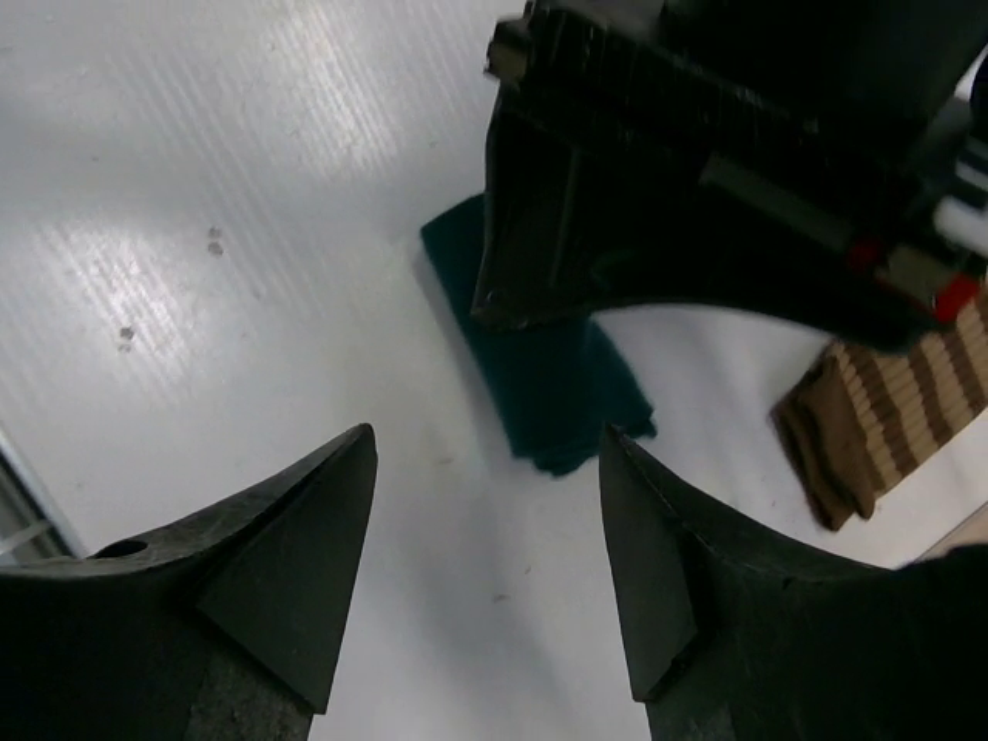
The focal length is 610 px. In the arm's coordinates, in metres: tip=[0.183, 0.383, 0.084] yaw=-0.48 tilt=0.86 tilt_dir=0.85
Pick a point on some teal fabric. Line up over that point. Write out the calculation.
Teal fabric: at (561, 382)
Spot straight below the gripper: (439, 408)
Offset right in the image ≈ 0.033 m
Offset up in the image ≈ 0.013 m
Image right, in the arm's axes = (cos(yaw), sin(yaw)) = (cos(-0.48), sin(-0.48)) = (0.887, -0.462)
Image up, in the arm's axes = (-sin(yaw), cos(yaw)) = (0.462, 0.887)
Move = offset right · image right + offset up · image up = 0.033 · (0.887, -0.462) + 0.013 · (0.462, 0.887) = (0.035, -0.004) m
New position = tip + move = (0.183, 0.383) + (0.035, -0.004) = (0.218, 0.379) m
Distance to move = √(0.035² + (-0.004)²) = 0.035 m
Lined up before the move (within 0.02 m)? 0.035 ≥ 0.02, so no
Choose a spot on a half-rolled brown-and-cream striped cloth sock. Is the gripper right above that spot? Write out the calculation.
Half-rolled brown-and-cream striped cloth sock: at (862, 420)
Spot straight below the gripper: (439, 408)
Offset right in the image ≈ 0.187 m
Offset up in the image ≈ -0.010 m
Image right, in the arm's axes = (cos(yaw), sin(yaw)) = (cos(-0.48), sin(-0.48)) = (0.887, -0.462)
Image up, in the arm's axes = (-sin(yaw), cos(yaw)) = (0.462, 0.887)
Move = offset right · image right + offset up · image up = 0.187 · (0.887, -0.462) + (-0.010) · (0.462, 0.887) = (0.161, -0.095) m
New position = tip + move = (0.183, 0.383) + (0.161, -0.095) = (0.344, 0.288) m
Distance to move = √(0.161² + (-0.095)²) = 0.187 m
Lined up (within 0.02 m)? 0.187 ≥ 0.02, so no
